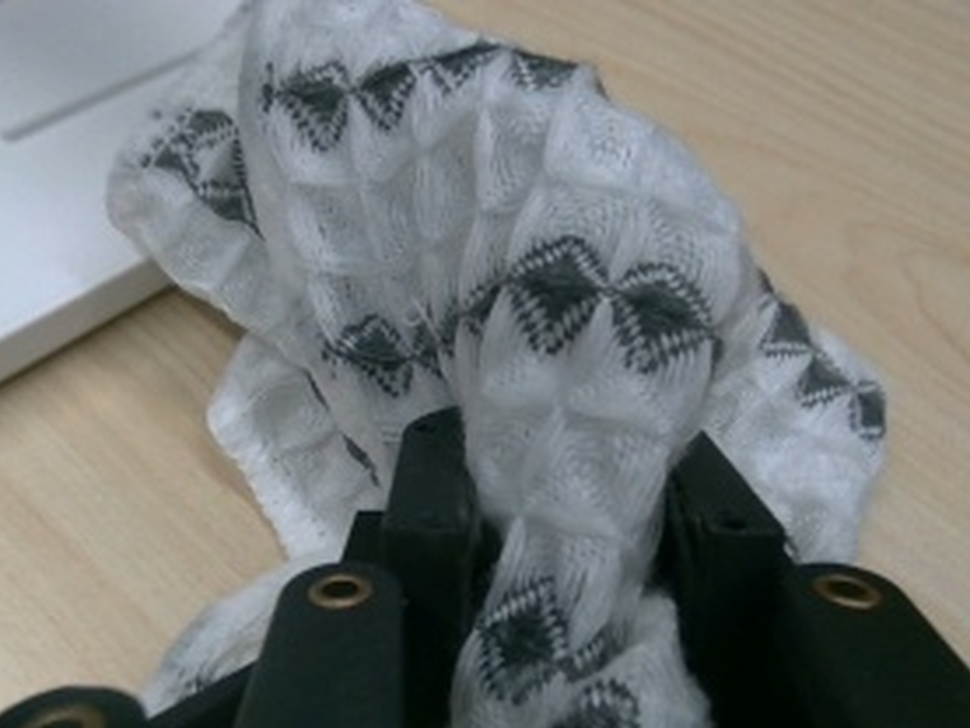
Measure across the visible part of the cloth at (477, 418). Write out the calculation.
Actual size ≈ 9.5 cm
Opposite edges: (211, 418), (884, 418)
Size in the image = 884 - 211 = 673 px
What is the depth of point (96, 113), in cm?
15.9
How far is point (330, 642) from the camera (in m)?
0.062
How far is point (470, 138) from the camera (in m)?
0.084
